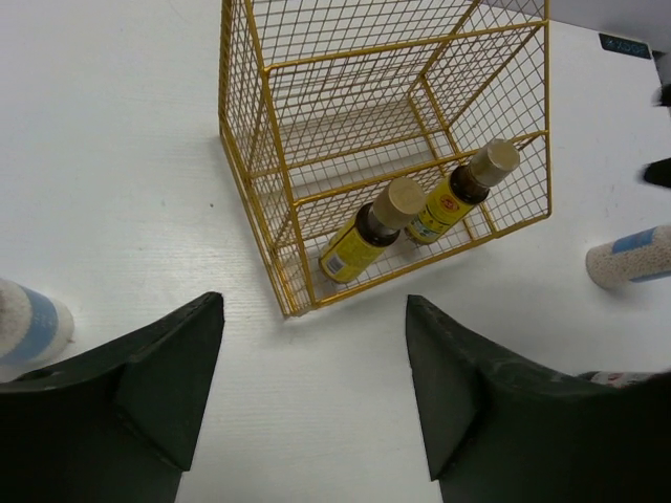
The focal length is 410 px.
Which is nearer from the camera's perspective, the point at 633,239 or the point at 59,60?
the point at 59,60

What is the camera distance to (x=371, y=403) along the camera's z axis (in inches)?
16.59

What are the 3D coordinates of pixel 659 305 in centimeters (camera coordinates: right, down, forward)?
(45.9, 6.9, 56.2)

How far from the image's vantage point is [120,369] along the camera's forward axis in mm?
79

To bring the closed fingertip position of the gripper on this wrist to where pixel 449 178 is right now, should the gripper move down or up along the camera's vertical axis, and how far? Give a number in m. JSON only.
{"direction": "up", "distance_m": 0.083}

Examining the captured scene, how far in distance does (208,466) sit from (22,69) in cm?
43.3

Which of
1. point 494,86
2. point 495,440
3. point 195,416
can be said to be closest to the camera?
point 495,440

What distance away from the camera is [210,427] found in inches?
14.81

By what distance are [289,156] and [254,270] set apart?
0.14m

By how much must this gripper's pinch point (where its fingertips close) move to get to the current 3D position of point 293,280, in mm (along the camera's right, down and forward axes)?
(-31, 9, 282)

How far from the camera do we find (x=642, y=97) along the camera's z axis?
0.67m

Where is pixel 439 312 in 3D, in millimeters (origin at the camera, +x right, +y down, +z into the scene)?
(33, 17, 121)

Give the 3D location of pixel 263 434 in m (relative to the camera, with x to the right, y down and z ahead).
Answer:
(-0.060, 0.169, 0.387)

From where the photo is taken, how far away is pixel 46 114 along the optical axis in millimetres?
409

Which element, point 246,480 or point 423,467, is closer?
point 246,480

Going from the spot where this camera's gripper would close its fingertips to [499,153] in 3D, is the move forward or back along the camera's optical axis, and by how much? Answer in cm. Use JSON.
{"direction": "forward", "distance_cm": 15.7}

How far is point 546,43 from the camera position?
34.5cm

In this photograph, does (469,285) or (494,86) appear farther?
(494,86)

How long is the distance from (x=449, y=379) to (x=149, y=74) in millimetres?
478

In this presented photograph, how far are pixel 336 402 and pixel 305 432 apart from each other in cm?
4.1

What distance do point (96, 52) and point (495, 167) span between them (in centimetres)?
42.6

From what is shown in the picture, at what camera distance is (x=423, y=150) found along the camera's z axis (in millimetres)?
520

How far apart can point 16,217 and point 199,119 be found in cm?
20.1

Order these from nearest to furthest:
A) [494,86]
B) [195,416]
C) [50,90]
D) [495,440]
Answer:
[495,440] → [195,416] → [50,90] → [494,86]

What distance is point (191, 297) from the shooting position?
1.317 feet

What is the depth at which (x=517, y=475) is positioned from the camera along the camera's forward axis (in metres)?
0.06

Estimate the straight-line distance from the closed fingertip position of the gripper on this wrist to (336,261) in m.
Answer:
0.21
